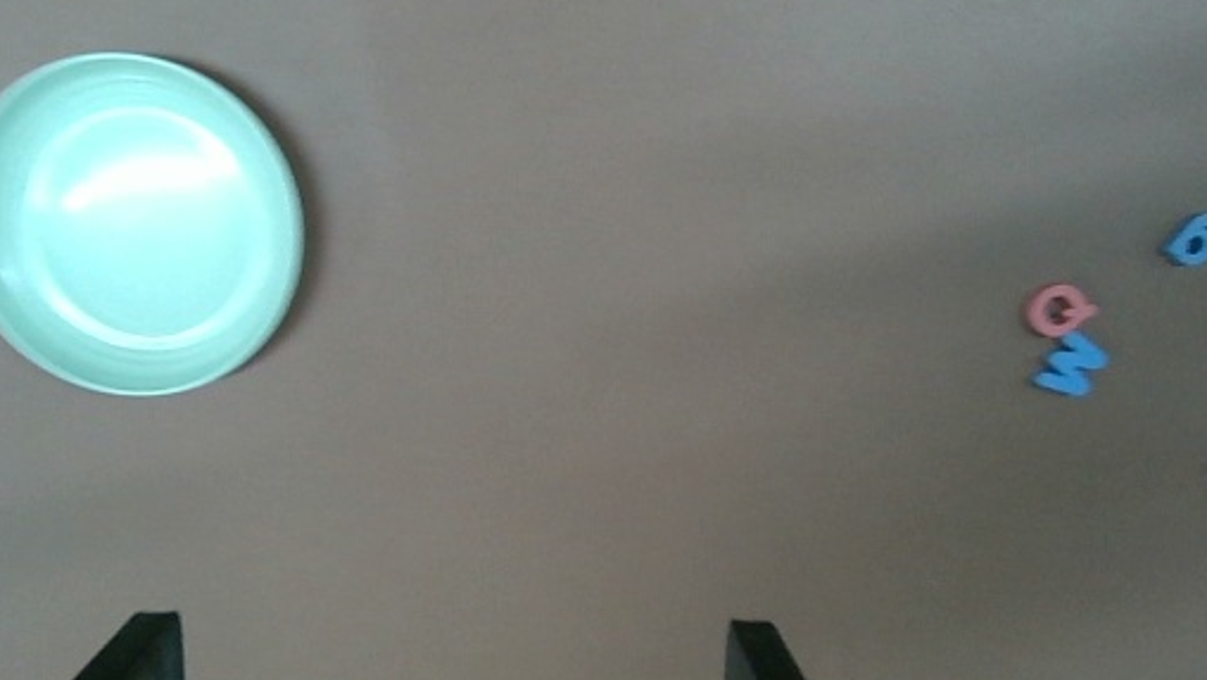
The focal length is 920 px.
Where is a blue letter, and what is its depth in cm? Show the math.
Position in the image: (1065, 376)
Opposite edges: (1056, 391), (1092, 343)
Span in pixels = √((1092 - 1056)² + (391 - 343)²) = 60 px
Actual span ≈ 3.6 cm
Depth = focal length · actual span / span in pixels = 920 · 3.6 / 60 = 55.2 cm
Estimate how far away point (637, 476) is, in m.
0.589
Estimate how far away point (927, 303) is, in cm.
56.6
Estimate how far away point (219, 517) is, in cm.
59.4
